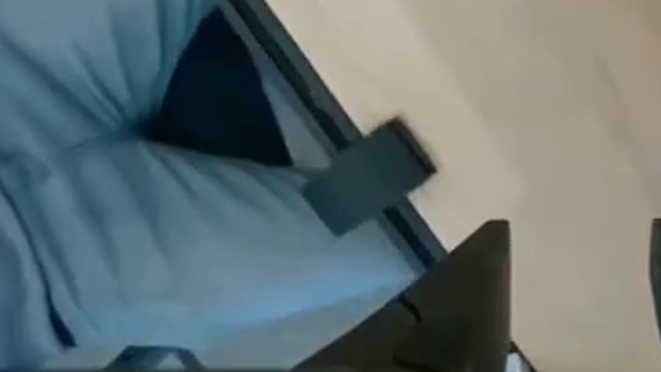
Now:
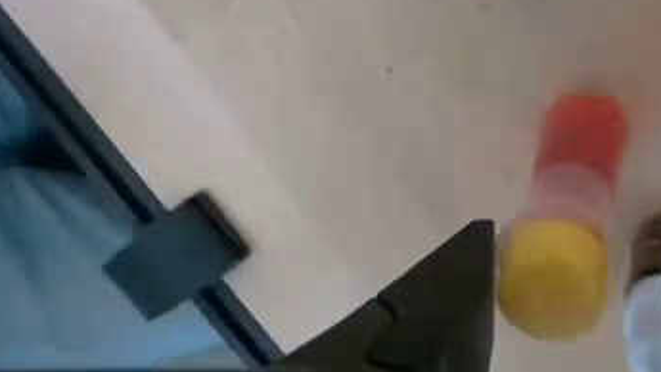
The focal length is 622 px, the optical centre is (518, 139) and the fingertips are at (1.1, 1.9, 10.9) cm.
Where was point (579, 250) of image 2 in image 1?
out of view
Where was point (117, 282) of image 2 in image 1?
[311, 204]
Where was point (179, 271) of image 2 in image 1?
[366, 192]
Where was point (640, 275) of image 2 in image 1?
out of view
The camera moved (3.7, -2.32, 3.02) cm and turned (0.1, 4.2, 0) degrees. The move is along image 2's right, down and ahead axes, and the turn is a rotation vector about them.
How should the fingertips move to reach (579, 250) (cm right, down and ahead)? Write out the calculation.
In image 1: out of view, so can't triangulate
Depth ≈ 9.9 cm
Right of the camera = (x − centre x) × depth ÷ focal length = (579 − 518) × 9.9 ÷ 622 = 1.0 cm
Down from the camera = (y − centre y) × depth ÷ focal length = (250 − 139) × 9.9 ÷ 622 = 1.8 cm
Offset = (right, down, depth) − fingertips = (1.0, 1.8, 9.9) − (1.1, 1.9, 10.9) = (-0.1, -0.1, -1.0) cm
Between the fingers? yes
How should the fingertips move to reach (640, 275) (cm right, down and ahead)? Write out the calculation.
In image 1: out of view, so can't triangulate
Depth ≈ 14.0 cm
Right of the camera = (x − centre x) × depth ÷ focal length = (640 − 518) × 14.0 ÷ 622 = 2.7 cm
Down from the camera = (y − centre y) × depth ÷ focal length = (275 − 139) × 14.0 ÷ 622 = 3.1 cm
Offset = (right, down, depth) − fingertips = (2.7, 3.1, 14.0) − (1.1, 1.9, 10.9) = (1.6, 1.2, 3.1) cm
Between the fingers? no
